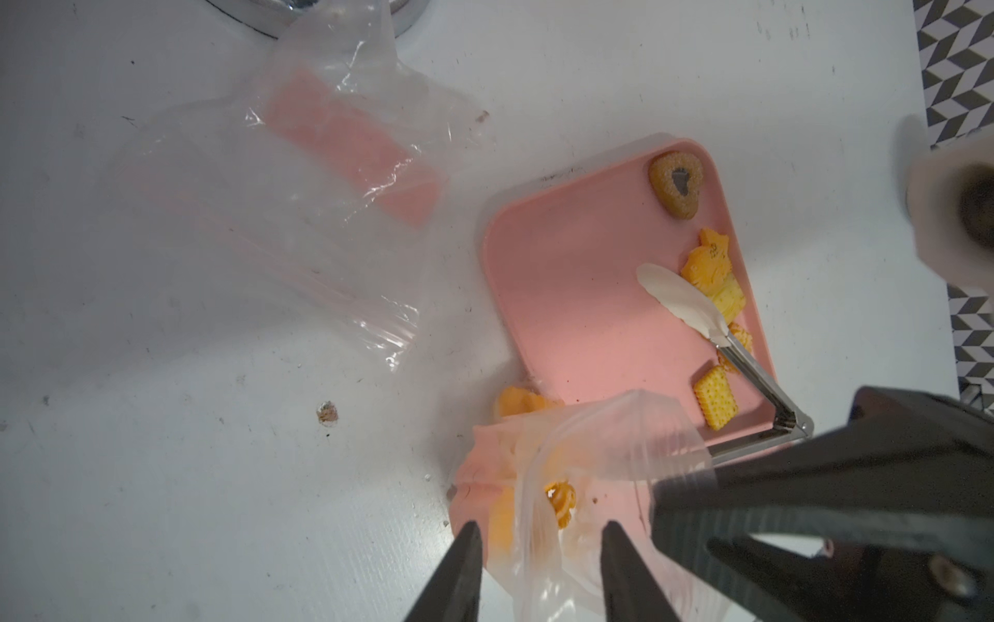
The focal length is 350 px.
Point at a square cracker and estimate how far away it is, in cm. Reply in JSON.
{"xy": [715, 403], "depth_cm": 28.7}
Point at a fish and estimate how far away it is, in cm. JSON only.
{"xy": [707, 263], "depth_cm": 26.4}
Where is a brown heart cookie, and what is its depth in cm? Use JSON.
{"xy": [674, 185], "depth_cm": 23.9}
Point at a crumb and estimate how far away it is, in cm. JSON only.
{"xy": [326, 413], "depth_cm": 15.6}
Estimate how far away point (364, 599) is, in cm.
17.6
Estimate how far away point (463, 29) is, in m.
0.168
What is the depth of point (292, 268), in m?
0.144
